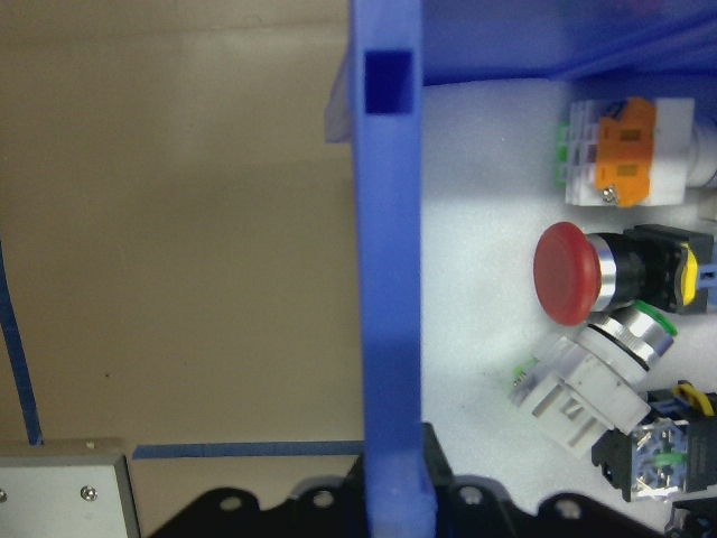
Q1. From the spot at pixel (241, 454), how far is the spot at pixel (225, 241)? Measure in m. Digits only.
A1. 0.139

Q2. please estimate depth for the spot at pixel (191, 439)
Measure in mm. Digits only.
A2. 334

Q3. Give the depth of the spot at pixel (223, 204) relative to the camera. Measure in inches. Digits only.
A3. 11.8

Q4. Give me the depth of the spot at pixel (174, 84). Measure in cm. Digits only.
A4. 28.5

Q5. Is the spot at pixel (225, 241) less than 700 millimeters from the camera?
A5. yes

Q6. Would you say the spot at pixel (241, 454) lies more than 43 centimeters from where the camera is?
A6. no

